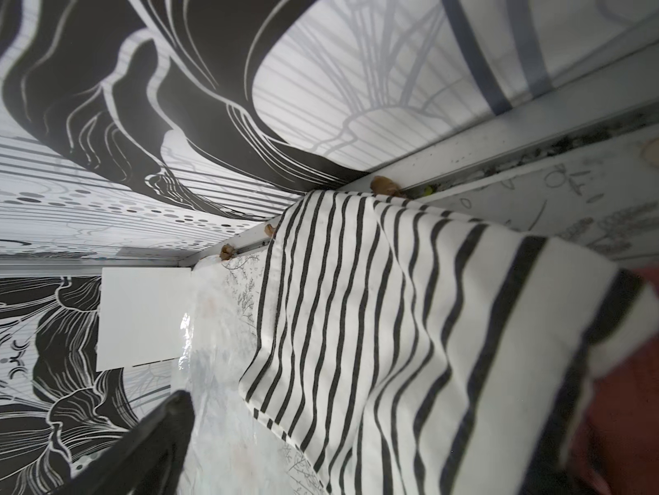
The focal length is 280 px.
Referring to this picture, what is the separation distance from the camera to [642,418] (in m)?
0.076

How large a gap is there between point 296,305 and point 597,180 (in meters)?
0.213

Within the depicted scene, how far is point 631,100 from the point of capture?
4.23 inches

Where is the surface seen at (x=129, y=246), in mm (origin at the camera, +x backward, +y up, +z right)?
(-517, 3, -377)

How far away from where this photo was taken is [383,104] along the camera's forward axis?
146 millimetres

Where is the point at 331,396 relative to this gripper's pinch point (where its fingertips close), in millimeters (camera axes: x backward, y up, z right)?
(-117, -55, 2)

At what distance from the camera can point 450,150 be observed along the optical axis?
165 mm

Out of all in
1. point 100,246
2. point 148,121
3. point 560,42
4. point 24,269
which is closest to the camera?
point 560,42

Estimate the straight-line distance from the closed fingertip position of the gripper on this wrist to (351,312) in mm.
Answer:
103

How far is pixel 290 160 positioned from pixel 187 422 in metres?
0.161

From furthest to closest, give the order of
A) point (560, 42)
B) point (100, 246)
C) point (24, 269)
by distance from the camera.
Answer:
point (24, 269) > point (100, 246) > point (560, 42)

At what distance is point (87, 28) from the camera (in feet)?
0.335

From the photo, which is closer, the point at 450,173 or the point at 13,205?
the point at 450,173

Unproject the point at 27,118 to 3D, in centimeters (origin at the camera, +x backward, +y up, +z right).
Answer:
(-15.1, 6.7, -16.8)

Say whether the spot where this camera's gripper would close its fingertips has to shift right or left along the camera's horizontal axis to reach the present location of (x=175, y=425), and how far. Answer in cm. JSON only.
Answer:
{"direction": "left", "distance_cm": 4.6}

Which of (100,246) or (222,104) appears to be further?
(100,246)

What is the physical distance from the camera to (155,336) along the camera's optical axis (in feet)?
1.734

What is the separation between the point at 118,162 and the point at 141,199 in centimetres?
8.5

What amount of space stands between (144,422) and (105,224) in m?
0.396

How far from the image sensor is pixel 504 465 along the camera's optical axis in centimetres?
7.5

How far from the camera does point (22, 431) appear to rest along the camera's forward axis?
1.869ft

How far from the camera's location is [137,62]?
0.386 ft

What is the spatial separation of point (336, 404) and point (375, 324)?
0.073 metres

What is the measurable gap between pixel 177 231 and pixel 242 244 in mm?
112

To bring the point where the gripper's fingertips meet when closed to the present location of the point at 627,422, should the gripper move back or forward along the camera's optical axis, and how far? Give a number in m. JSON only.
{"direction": "back", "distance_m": 0.017}

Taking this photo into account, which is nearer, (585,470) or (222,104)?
(585,470)

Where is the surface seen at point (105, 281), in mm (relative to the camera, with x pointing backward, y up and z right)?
(-486, -57, -398)
